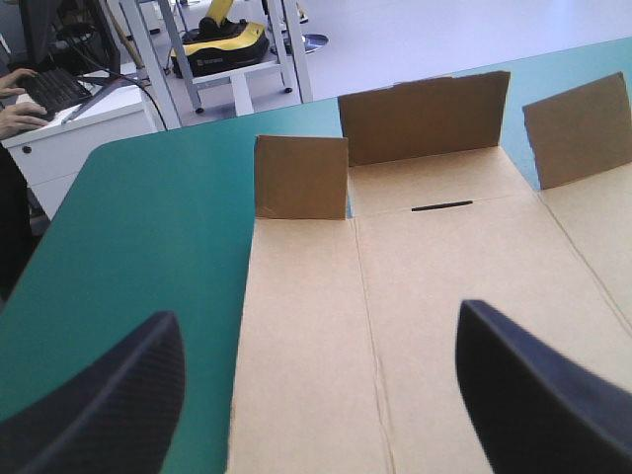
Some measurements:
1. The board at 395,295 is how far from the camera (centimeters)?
39.1 cm
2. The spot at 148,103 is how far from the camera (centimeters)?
150.4 cm
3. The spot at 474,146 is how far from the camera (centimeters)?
54.9 cm
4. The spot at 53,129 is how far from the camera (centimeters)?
134.3 cm
